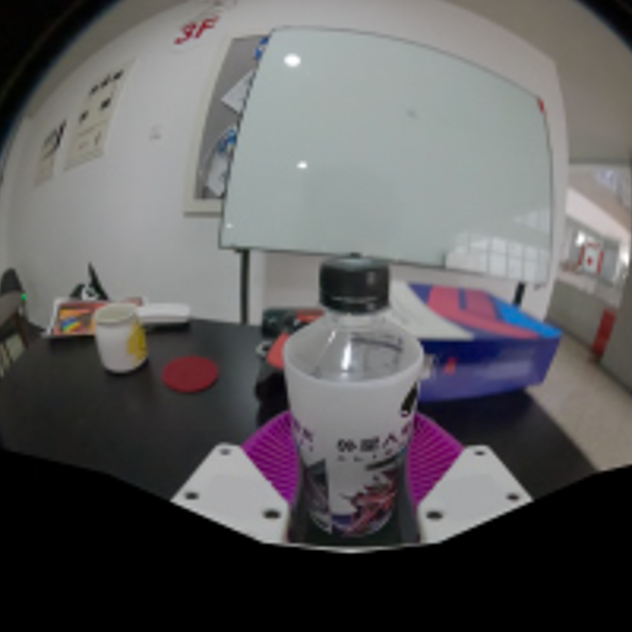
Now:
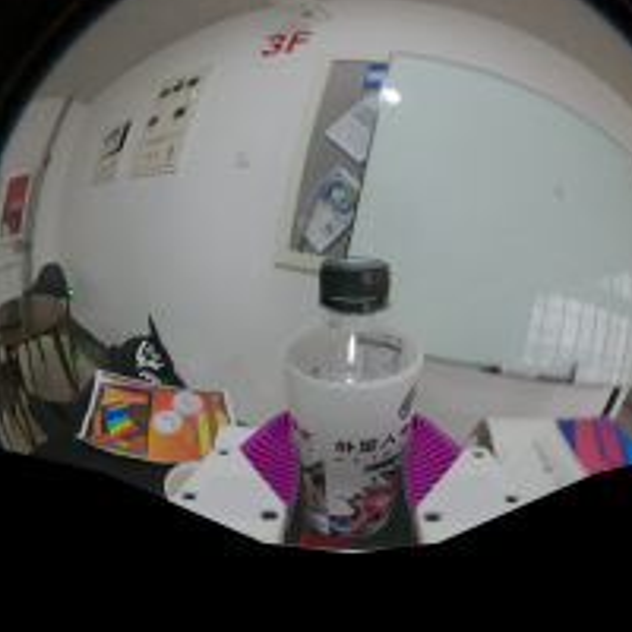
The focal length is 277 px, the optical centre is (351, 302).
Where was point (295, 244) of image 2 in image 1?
[199, 194]
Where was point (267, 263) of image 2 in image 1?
[177, 215]
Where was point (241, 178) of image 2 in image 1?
[154, 148]
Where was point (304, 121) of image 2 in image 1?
[205, 92]
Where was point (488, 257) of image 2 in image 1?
[339, 169]
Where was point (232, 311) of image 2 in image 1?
[153, 263]
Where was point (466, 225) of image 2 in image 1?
[319, 148]
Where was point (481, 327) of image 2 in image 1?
[340, 223]
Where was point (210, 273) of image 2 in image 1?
[133, 234]
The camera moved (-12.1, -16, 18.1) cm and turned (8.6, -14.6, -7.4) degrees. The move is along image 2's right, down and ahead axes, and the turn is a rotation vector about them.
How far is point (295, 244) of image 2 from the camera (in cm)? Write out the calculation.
In image 1: (199, 194)
Lens distortion: too large to triangulate
Depth by eye ≈ 108.5 cm
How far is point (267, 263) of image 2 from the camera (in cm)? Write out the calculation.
In image 1: (177, 215)
Lens distortion: too large to triangulate
Depth by eye ≈ 113.8 cm
